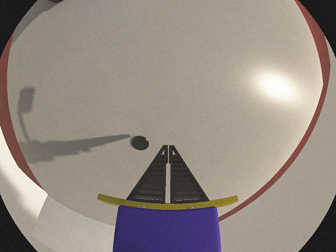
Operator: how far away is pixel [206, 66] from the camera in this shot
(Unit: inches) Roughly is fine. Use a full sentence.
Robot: The picture puts pixel [206, 66] at a depth of 4 inches.
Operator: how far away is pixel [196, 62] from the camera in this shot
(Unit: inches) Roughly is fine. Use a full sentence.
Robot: The picture puts pixel [196, 62] at a depth of 4 inches.
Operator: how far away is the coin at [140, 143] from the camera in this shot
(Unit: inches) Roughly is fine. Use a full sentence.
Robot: The picture puts the coin at [140, 143] at a depth of 6 inches.
